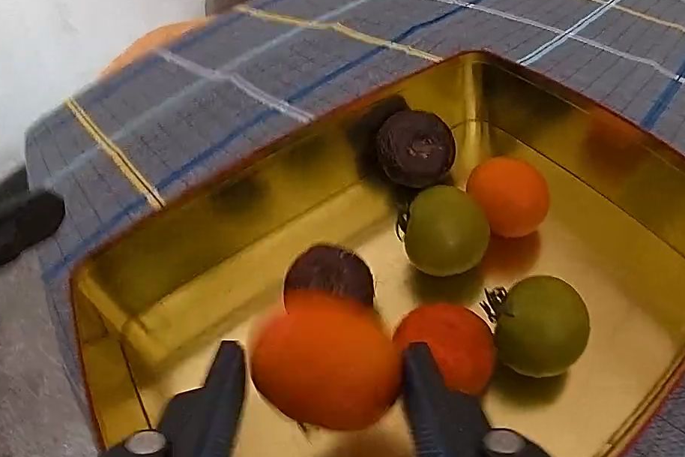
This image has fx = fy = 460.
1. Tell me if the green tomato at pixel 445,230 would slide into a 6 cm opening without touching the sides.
Yes.
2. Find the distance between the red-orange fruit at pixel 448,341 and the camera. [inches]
5.6 in.
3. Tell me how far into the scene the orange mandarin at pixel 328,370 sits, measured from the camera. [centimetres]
9.6 cm.
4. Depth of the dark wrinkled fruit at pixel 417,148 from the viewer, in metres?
0.218 m.
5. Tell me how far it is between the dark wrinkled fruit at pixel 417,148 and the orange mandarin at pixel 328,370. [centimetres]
14.8 cm.
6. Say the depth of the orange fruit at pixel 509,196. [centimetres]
18.1 cm.
